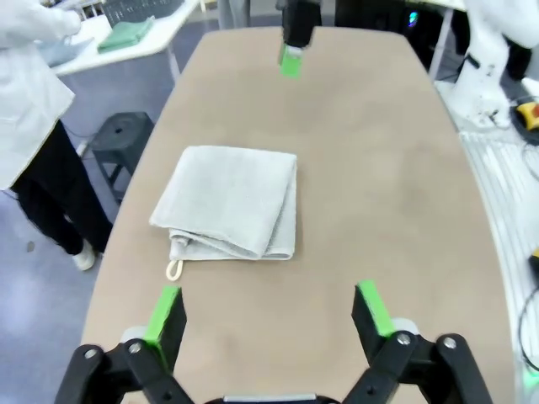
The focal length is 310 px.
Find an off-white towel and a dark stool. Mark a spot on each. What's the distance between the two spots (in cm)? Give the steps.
Off-white towel: pixel (225, 206), depth ≈ 42.4 cm
Dark stool: pixel (119, 143), depth ≈ 125.4 cm
Gap in the image plane ≈ 68.4 cm
Depth gap = 125.4 − 42.4 = 83.0 cm
Total distance = √(gap in the image plane² + depth gap²) = √(68.4² + 83.0²) = 107.6 cm
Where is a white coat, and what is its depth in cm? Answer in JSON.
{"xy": [34, 98], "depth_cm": 61.2}
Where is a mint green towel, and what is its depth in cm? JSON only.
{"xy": [126, 34], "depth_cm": 83.3}
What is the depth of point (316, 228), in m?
0.420
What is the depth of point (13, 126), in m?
0.578
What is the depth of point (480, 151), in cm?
66.5
